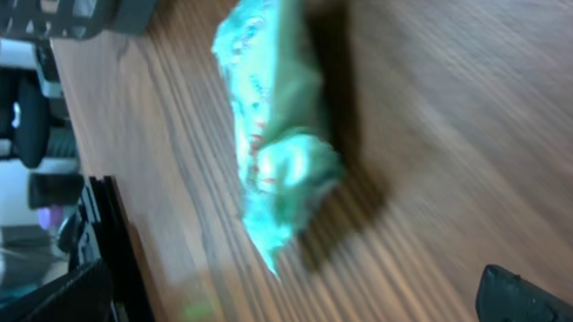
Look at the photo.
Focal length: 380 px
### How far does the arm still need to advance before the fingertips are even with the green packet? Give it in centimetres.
5.2 cm

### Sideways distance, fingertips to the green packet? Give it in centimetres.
Left by 0.2 cm

